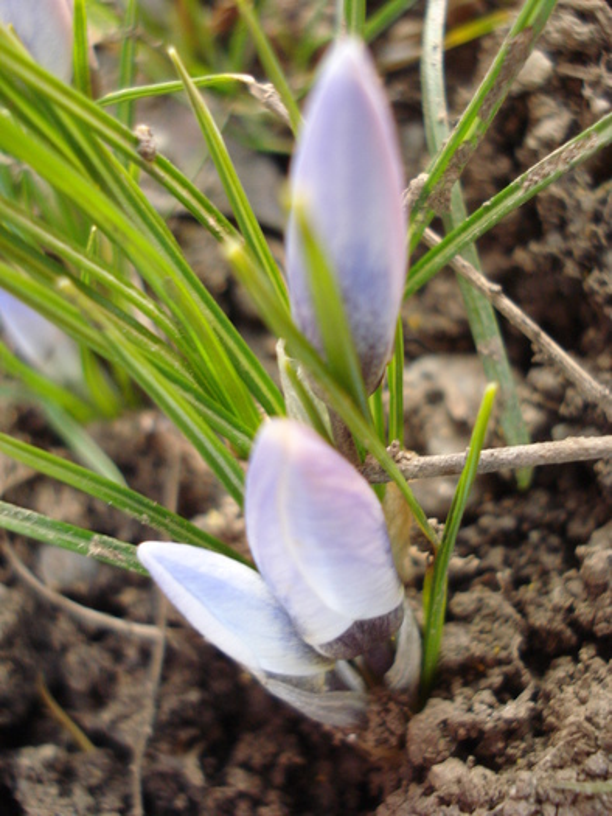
the blade of grass at pixel column 446, row 546 real-world length ... 3.0 centimeters
